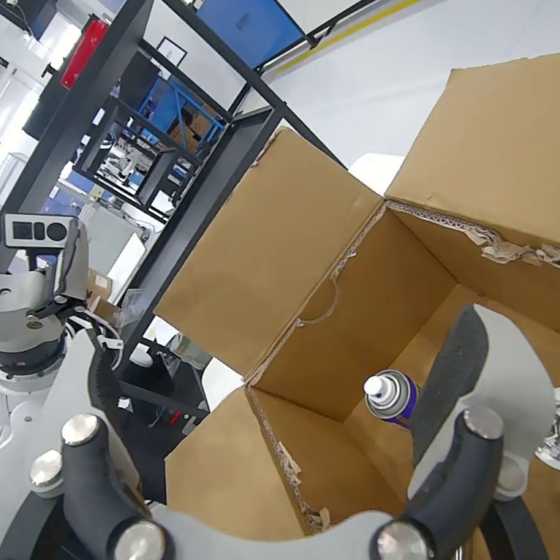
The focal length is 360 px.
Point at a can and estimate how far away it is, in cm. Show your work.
Position in the image: (390, 395)
Opposite edges: (382, 420), (396, 371)
Span in the image = sqrt((396 - 382)^2 + (420 - 371)^2) = 51 px
True span ≈ 4.3 cm
Distance from the camera = focal length * true span / span in the image = 360 * 4.3 / 51 = 30.4 cm
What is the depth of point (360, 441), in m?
0.416
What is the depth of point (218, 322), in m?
0.365
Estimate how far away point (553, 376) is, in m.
0.304
